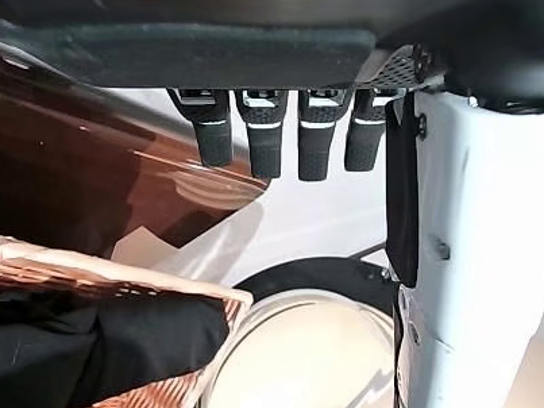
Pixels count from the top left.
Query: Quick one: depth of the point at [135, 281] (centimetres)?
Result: 33.3 centimeters
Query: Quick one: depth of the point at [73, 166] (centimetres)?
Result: 34.7 centimeters
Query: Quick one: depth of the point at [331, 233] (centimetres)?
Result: 126.5 centimeters
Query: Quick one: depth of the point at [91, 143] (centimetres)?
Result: 32.9 centimeters
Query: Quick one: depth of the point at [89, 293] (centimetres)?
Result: 32.9 centimeters
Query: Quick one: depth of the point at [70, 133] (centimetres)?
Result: 31.2 centimeters
